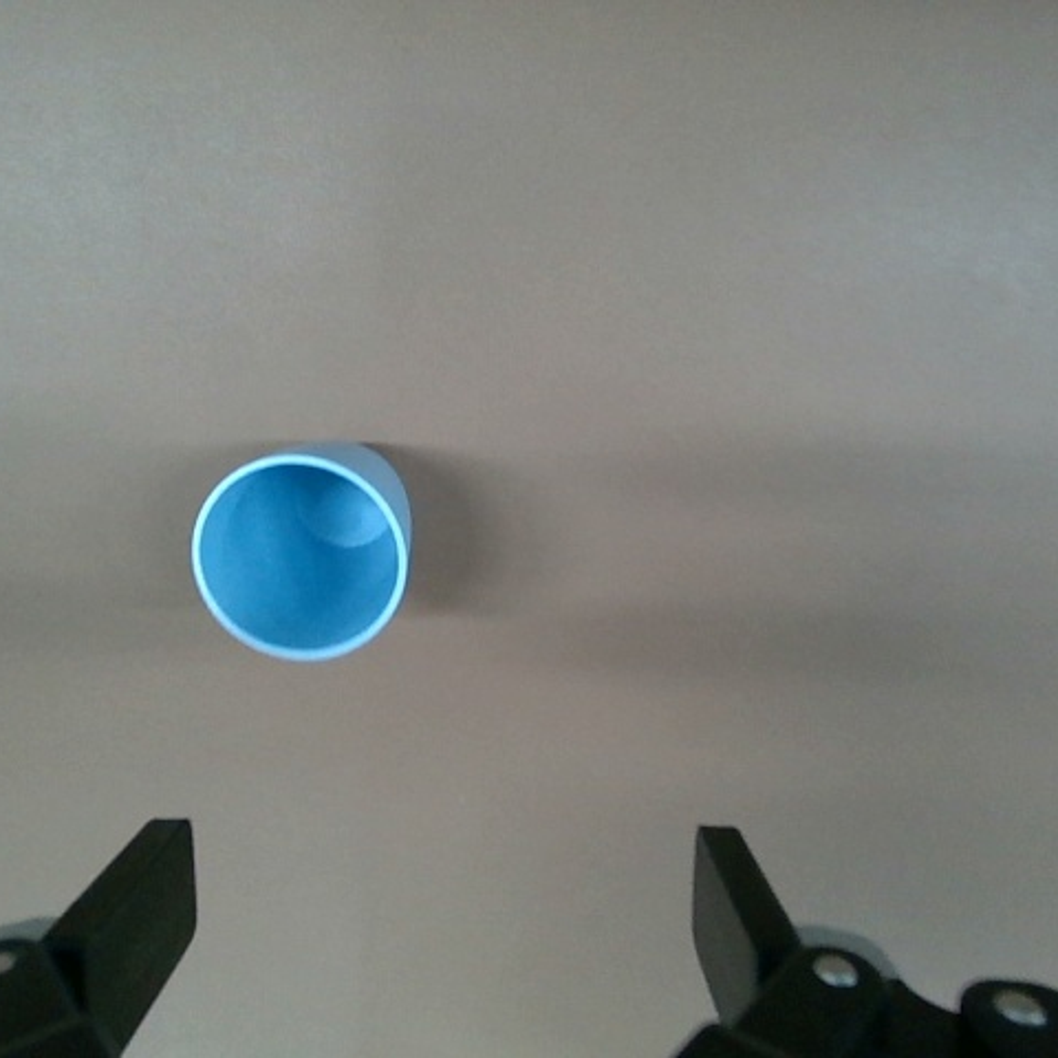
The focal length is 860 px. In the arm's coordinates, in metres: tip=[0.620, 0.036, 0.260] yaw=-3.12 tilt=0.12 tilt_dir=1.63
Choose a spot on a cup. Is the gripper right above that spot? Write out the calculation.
Cup: pixel (303, 556)
Where the gripper would land: (478, 530)
Offset right in the picture ≈ -0.080 m
Offset up in the picture ≈ -0.005 m
Picture right, in the arm's axes = (cos(yaw), sin(yaw)) = (cos(-3.12), sin(-3.12)) = (-1.000, -0.022)
Picture up, in the arm's axes = (-sin(yaw), cos(yaw)) = (0.022, -1.000)
Move = offset right × picture right + offset up × picture up = -0.080 × (-1.000, -0.022) + (-0.005) × (0.022, -1.000) = (0.080, 0.007) m
Goal = tip + move = (0.620, 0.036) + (0.080, 0.007) = (0.700, 0.043) m
Length of the move = √(0.080² + 0.007²) = 0.080 m
Lined up (within 0.02 m)? 0.080 ≥ 0.02, so no
